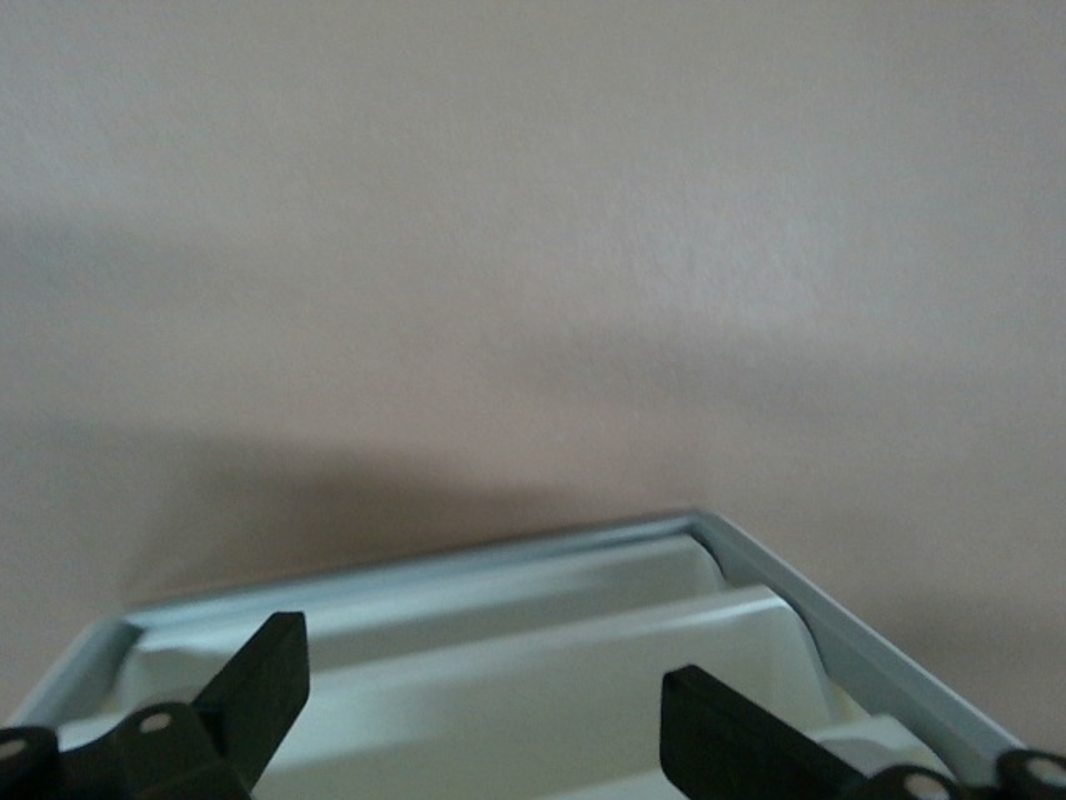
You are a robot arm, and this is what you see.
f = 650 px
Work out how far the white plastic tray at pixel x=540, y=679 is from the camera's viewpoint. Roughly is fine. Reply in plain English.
About 224 mm from the camera.
